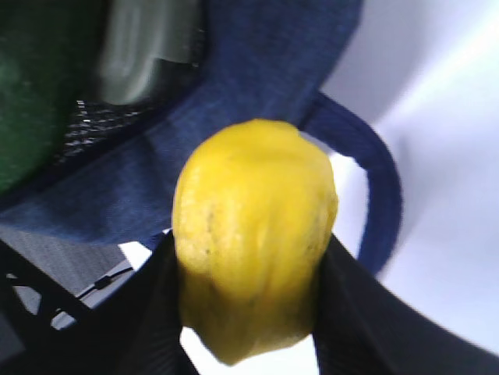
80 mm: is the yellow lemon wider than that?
No
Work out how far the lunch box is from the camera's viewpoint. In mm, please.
152
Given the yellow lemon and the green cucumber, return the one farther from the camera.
green cucumber
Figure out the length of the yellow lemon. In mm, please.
64
